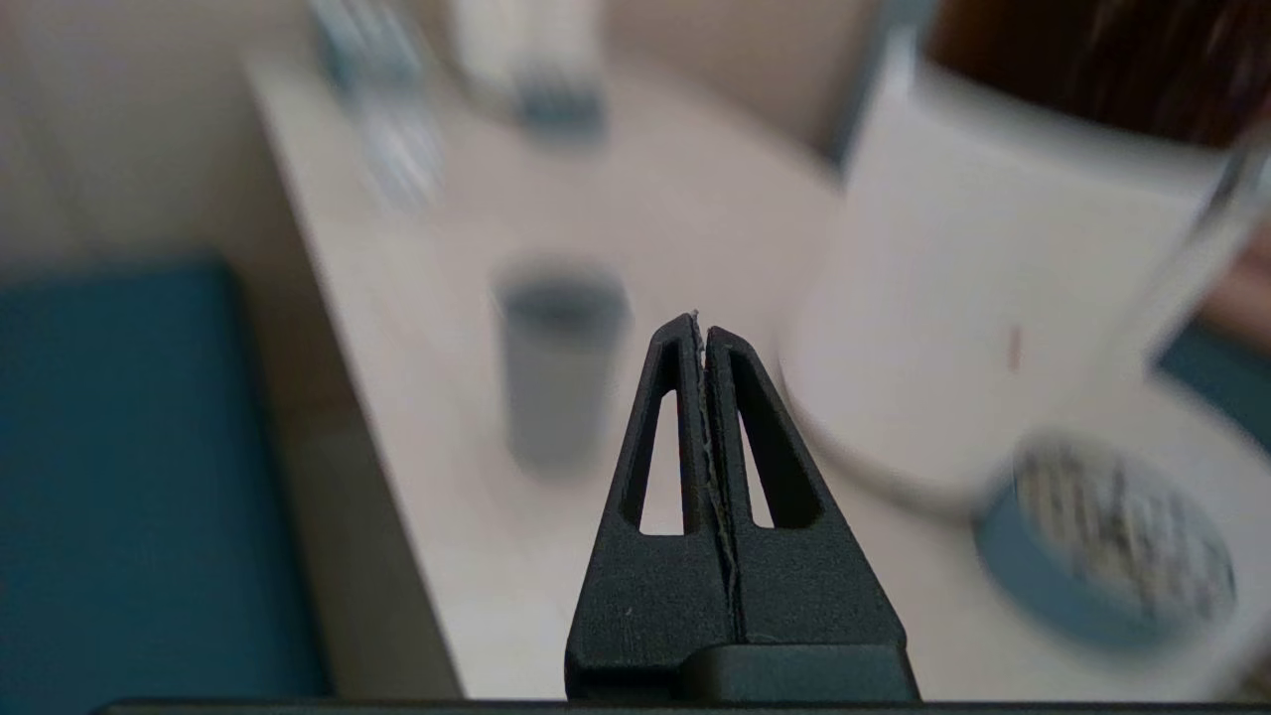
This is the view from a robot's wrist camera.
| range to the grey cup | 39.2 centimetres. |
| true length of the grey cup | 12.5 centimetres. |
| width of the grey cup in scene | 6.0 centimetres. |
